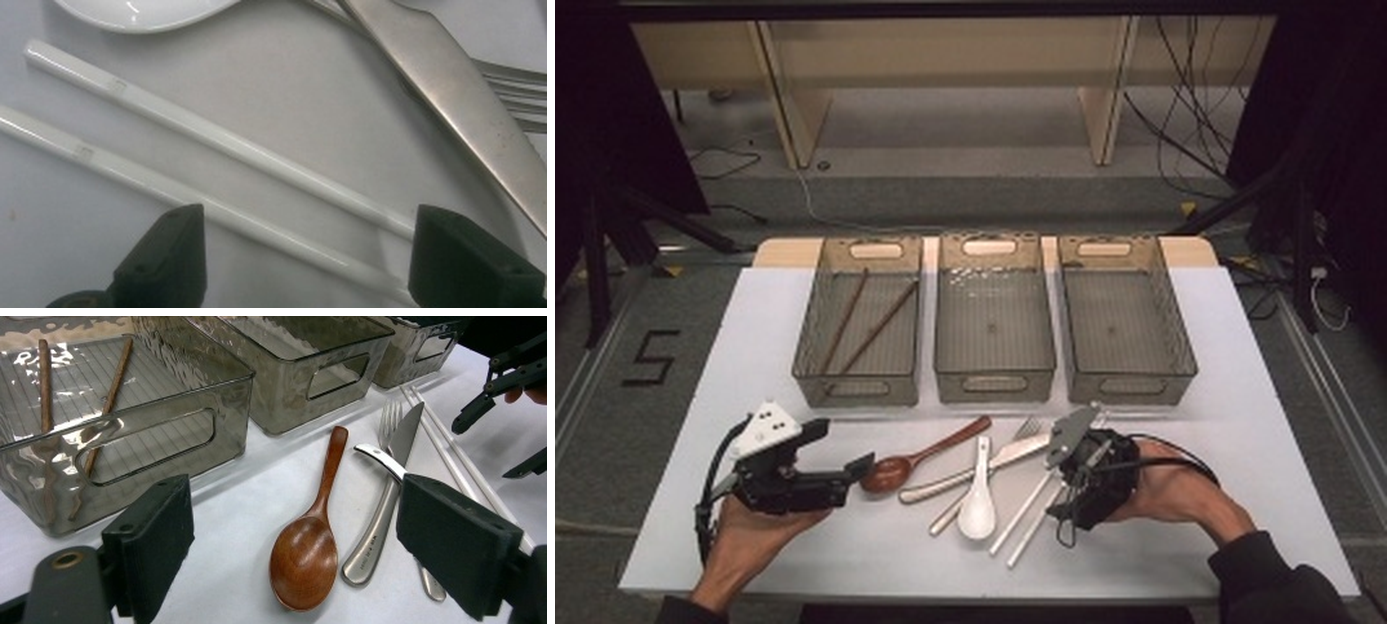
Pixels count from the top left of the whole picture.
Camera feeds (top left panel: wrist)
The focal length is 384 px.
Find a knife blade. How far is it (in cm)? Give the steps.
Pixel: (472, 106)
Edges: (463, 145), (506, 108)
Apparent size = sqrt((506 - 463)^2 + (145 - 108)^2) = 57 px
True size: about 1.8 cm
Distance from the camera = focal length * true size / apparent size = 384 * 1.8 / 57 = 12.1 cm
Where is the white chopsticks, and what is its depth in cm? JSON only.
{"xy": [166, 192], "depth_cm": 12.1}
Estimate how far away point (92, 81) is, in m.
0.125
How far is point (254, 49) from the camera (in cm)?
13.1
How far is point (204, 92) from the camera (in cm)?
12.7
